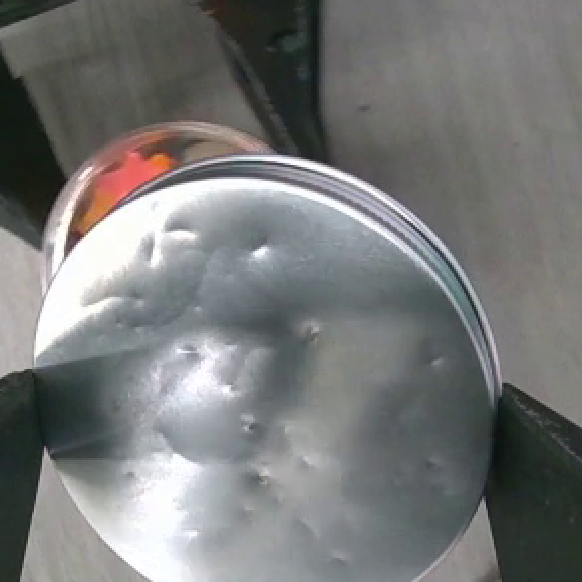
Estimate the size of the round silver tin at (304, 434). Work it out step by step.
Actual size ≈ 8.0 cm
Opposite edges: (128, 199), (414, 581)
Size in the image = sqrt((414 - 128)^2 + (581 - 199)^2) = 477 px
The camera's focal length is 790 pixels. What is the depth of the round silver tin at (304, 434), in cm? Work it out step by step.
Depth = focal length * actual size / size in the image = 790 * 8.0 / 477 = 13.2 cm
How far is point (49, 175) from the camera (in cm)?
24.6
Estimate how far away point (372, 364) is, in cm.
12.5
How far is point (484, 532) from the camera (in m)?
0.29
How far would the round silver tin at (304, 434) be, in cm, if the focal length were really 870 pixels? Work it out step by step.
Depth = focal length * actual size / size in the image = 870 * 8.0 / 477 = 14.6 cm
